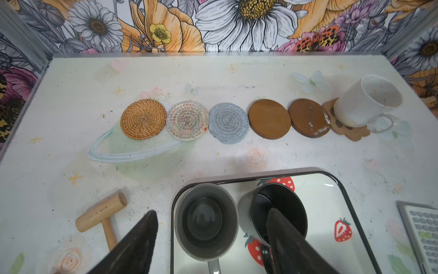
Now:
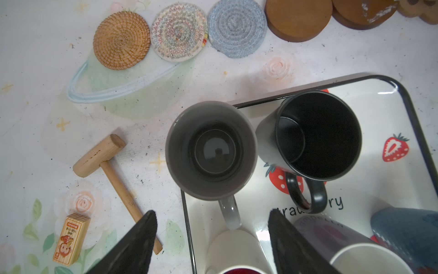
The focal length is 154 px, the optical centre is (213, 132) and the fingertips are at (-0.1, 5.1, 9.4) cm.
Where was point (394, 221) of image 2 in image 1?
out of view
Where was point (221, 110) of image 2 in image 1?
[214, 190]
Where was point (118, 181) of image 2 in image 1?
[113, 239]
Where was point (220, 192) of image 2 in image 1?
[207, 255]
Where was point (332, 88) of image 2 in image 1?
[293, 177]
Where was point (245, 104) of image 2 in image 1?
[231, 181]
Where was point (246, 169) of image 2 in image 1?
[229, 237]
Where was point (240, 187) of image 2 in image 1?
[224, 252]
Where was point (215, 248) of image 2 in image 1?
out of view
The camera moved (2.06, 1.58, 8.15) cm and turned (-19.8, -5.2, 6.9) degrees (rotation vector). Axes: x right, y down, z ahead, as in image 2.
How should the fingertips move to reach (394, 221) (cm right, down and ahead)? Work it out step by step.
Match in image 1: out of view, so can't triangulate
Estimated depth: about 19.5 cm
Right of the camera: about 22.9 cm
Down from the camera: about 10.6 cm
From the fingertips = (right, down, depth) - fingertips = (22.9, 10.6, 19.5) - (-0.1, 5.1, 9.4) = (23.0, 5.5, 10.1) cm
Would the fingertips close on that exact spot? no
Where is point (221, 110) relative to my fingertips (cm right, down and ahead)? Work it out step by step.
Match in image 1: (214, 190)
Lens distortion: small, but non-square pixels can throw off triangulation
Estimated depth: about 15.1 cm
Right of the camera: about 0.8 cm
Down from the camera: about -2.0 cm
From the fingertips = (right, down, depth) - fingertips = (0.8, -2.0, 15.1) - (-0.1, 5.1, 9.4) = (0.9, -7.1, 5.7) cm
Would the fingertips close on that exact spot? no
